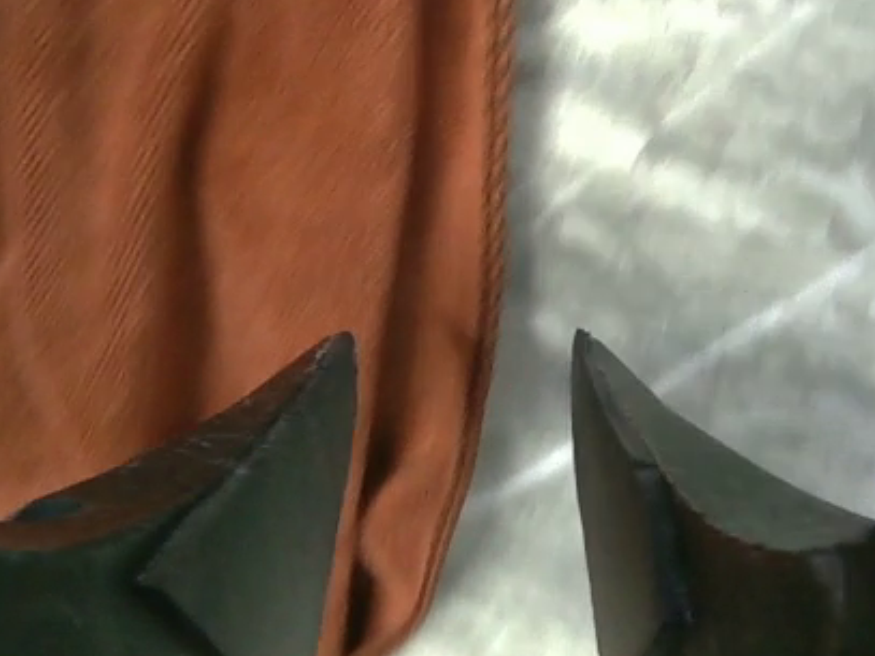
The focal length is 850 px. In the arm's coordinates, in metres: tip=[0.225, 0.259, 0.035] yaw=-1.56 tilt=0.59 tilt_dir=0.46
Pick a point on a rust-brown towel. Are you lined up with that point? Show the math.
Rust-brown towel: pixel (151, 11)
Spot straight below the gripper: (487, 321)
Offset right in the image ≈ -0.062 m
Offset up in the image ≈ 0.058 m
Image right, in the arm's axes = (cos(yaw), sin(yaw)) = (cos(-1.56), sin(-1.56)) = (0.011, -1.000)
Image up, in the arm's axes = (-sin(yaw), cos(yaw)) = (1.000, 0.011)
Move = offset right × image right + offset up × image up = -0.062 × (0.011, -1.000) + 0.058 × (1.000, 0.011) = (0.057, 0.063) m
New position = tip + move = (0.225, 0.259) + (0.057, 0.063) = (0.282, 0.322) m
Length of the move = √(0.057² + 0.063²) = 0.085 m
Lined up (within 0.02 m)? 0.085 ≥ 0.02, so no
